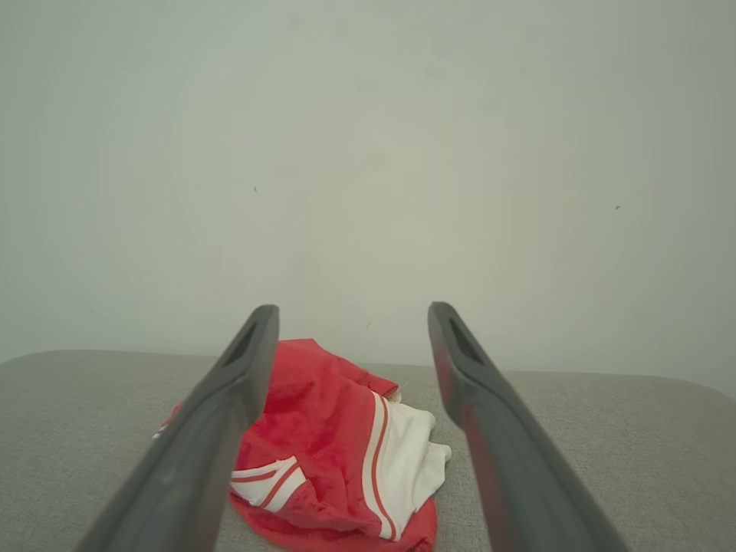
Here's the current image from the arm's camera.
[INFO] closer one (point <100, 402>, point <95, 462>): point <95, 462>
[INFO] distance between point <95, 462> and point <408, 49> (centimeters): 63.3
[INFO] point <408, 49> range from camera (centimeters): 56.4
[INFO] point <37, 194> depth estimate (centimeters): 73.7
[INFO] distance from camera to point <510, 58> (centimeters): 54.1
[INFO] point <162, 369> camera distance (centimeters): 51.7
[INFO] point <675, 448> camera distance (centimeters): 32.4
